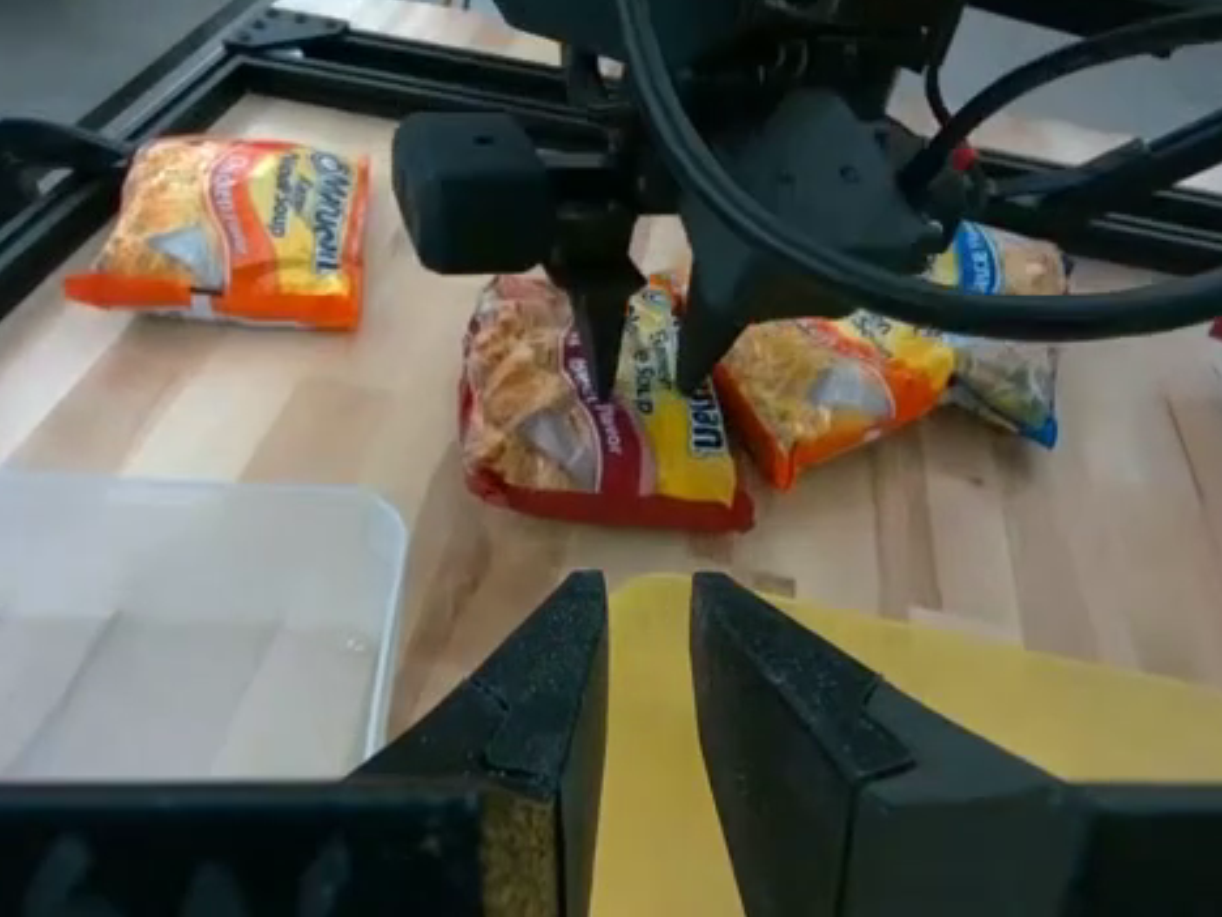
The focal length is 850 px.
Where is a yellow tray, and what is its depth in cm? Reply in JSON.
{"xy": [1097, 722], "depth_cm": 29.4}
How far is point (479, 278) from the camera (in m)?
0.425
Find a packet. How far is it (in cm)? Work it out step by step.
Pixel: (233, 246)
Edge pixels: (115, 222), (362, 239)
Span in the image = sqrt((362 - 115)**2 + (239 - 222)**2) = 248 px
Real span ~ 10.6 cm
Depth = focal length * real span / span in the image = 850 * 10.6 / 248 = 36.3 cm
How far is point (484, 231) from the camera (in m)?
0.240
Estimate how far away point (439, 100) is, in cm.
51.9
